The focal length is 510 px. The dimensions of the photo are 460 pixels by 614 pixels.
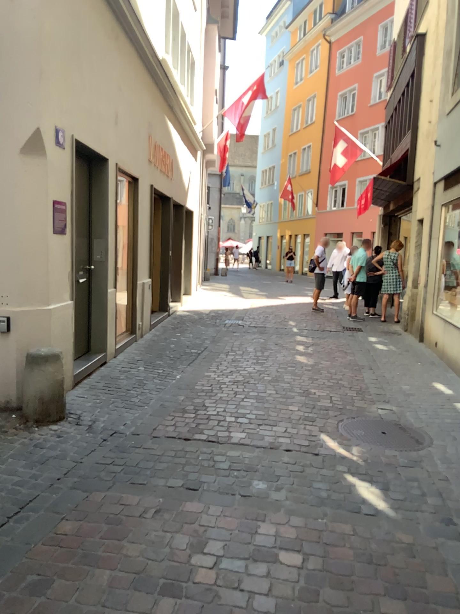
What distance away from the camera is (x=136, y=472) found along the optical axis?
3.16 meters

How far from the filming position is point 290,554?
2352 millimetres

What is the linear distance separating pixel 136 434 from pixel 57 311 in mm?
1323

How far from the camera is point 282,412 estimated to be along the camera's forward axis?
443cm

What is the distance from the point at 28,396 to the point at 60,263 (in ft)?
3.82

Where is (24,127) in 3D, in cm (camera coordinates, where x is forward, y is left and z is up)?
(396, 161, 139)

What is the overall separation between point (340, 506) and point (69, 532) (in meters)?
1.45

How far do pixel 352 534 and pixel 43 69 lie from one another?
153 inches

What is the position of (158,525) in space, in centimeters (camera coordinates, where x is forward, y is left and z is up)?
(254, 36, -110)

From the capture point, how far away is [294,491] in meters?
2.99

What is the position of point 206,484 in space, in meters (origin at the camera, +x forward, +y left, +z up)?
(3.02, 0.15, -1.07)

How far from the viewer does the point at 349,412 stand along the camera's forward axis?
4.59 meters

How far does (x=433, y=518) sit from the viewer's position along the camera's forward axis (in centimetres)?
281

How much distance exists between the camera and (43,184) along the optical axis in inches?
162

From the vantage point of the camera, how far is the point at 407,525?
8.88 feet

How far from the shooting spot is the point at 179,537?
2443 mm

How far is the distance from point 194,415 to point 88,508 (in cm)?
161
